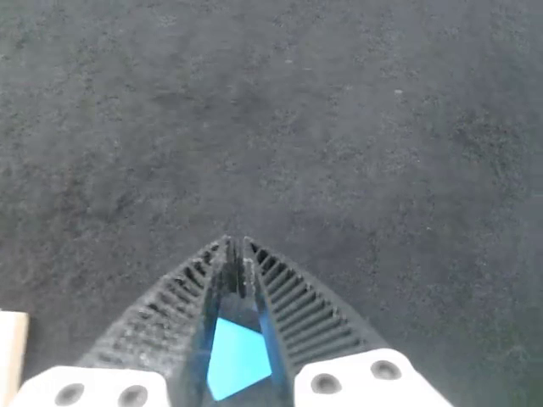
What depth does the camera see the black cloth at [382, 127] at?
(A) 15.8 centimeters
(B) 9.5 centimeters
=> A
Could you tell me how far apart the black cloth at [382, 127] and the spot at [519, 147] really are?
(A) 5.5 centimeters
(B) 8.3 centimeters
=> A
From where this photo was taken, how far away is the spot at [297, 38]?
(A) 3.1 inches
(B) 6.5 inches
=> B
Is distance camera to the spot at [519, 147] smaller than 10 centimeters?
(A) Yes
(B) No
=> B
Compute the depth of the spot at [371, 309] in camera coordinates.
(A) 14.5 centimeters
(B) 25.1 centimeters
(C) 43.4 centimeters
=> A
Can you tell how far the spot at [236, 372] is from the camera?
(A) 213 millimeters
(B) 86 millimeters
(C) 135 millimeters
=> C
